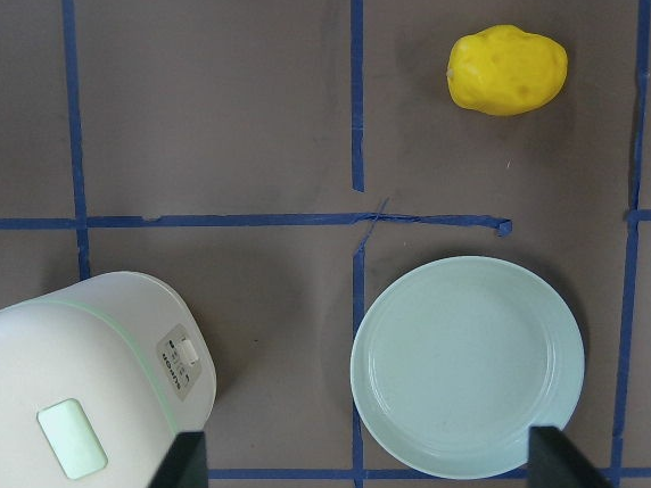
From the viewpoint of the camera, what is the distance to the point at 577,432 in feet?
1.57

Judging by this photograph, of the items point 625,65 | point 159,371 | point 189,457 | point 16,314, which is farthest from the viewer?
point 625,65

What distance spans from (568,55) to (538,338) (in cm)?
24.1

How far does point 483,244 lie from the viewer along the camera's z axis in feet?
1.51

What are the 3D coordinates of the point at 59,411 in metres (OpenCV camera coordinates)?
(-0.149, 0.094, 0.295)

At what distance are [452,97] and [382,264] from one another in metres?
0.15

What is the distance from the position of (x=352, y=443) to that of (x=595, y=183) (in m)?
0.32

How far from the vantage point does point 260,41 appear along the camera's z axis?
44.2cm

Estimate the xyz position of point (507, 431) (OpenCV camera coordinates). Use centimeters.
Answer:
(16.3, 16.9, 47.0)

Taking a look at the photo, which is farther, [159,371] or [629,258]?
[629,258]

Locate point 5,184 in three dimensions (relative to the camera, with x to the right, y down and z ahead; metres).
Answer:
(-0.283, -0.052, 0.465)

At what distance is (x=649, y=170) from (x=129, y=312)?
0.43m

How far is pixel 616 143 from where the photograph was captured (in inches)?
17.46

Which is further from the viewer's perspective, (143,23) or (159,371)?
(143,23)

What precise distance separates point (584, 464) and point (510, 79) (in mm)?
328

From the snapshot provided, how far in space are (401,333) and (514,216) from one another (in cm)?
14.2

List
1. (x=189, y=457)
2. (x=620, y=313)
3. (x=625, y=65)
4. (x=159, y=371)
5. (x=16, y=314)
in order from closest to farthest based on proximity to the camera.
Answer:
(x=189, y=457), (x=16, y=314), (x=159, y=371), (x=625, y=65), (x=620, y=313)

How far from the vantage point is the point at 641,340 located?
0.47m

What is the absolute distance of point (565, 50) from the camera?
0.43 metres

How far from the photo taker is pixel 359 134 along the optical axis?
44.9 cm

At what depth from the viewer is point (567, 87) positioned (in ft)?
1.44

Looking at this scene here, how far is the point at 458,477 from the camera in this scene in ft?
1.51

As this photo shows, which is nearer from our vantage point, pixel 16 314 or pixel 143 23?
pixel 16 314
